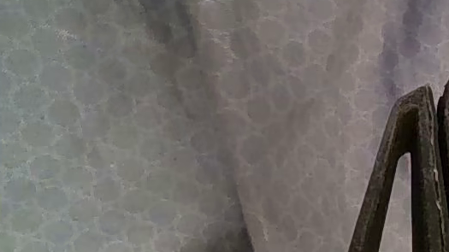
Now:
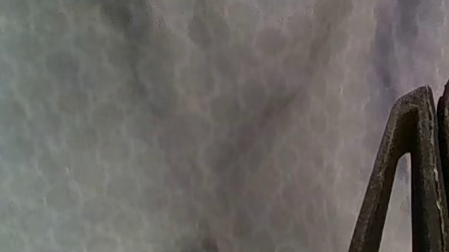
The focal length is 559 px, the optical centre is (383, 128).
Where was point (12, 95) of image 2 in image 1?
[68, 98]
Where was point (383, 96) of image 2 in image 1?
[388, 105]
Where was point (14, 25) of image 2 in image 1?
[73, 37]
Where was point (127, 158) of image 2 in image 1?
[164, 156]
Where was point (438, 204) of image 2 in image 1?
on the gripper
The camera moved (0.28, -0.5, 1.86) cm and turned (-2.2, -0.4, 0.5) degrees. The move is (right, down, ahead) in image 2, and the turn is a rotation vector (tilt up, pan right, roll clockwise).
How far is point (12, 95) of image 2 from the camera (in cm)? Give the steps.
Same point in image 1: (68, 98)
Lens distortion: small
Without the rotation = (68, 98) rotated by (2.2, 0.4, -0.5) degrees = (72, 79)
Parallax in x = 72 - 12 = 60 px
Pixels from centre = 72 - 383 = -311 px
Depth = (focal length * move right - pixels from centre * move ahead) / parallax = (559 * 0.28 - (-311) * 1.86) / 60 = (156.52 - (-578.46)) / 60 = 734.98 / 60 = 12.2 cm
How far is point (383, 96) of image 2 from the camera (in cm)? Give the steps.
Same point in image 1: (388, 105)
Lens distortion: small
Without the rotation = (388, 105) rotated by (2.2, 0.4, -0.5) degrees = (392, 83)
Parallax in y = 83 - 96 = -13 px
Pixels from centre = 83 - 128 = -45 px
Depth = (focal length * move down - pixels from centre * move ahead) / parallax = (559 * (-0.5) - (-45) * 1.86) / (-13) = (-279.5 - (-83.7)) / (-13) = -195.8 / (-13) = 15.1 cm
